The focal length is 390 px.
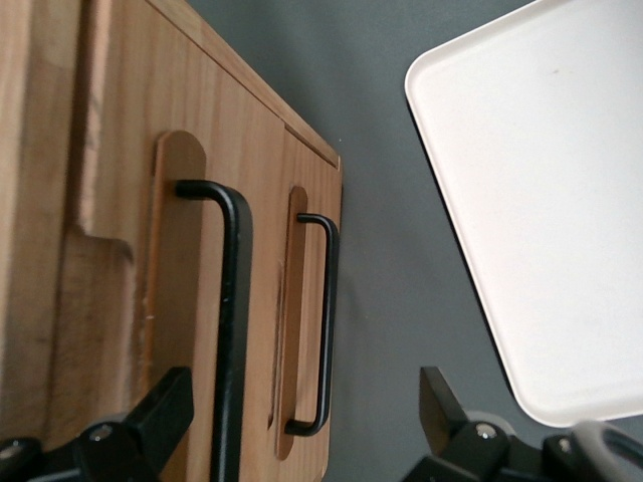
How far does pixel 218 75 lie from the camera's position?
0.637 ft

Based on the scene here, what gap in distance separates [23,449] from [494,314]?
0.373 meters

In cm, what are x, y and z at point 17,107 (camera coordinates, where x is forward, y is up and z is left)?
(10.9, 3.8, 8.8)

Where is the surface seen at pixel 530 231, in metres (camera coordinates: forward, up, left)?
(0.372, 0.010, -0.198)

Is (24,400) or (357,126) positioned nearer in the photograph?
(24,400)

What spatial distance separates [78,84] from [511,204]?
1.197 ft

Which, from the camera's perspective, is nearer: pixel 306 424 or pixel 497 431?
pixel 497 431

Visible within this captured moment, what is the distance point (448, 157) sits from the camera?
398 millimetres

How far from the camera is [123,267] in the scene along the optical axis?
0.145 metres

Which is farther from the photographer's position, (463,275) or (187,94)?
(463,275)

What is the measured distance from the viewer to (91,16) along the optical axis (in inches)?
5.05

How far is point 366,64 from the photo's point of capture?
0.431 m

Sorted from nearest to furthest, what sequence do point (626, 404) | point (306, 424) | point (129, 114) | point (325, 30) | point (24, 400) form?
point (24, 400), point (129, 114), point (306, 424), point (626, 404), point (325, 30)

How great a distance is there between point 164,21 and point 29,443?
15.2cm

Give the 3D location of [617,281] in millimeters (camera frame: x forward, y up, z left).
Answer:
(348, -37, -265)

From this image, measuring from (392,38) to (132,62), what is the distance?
13.97 inches

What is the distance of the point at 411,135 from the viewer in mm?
413

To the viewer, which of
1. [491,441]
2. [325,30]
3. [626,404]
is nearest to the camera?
[491,441]

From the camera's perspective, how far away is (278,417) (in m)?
0.286

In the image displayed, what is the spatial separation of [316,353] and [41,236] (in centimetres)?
26.4

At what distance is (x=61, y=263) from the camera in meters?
0.122

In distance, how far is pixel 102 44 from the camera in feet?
0.423

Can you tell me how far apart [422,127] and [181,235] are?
0.316 metres
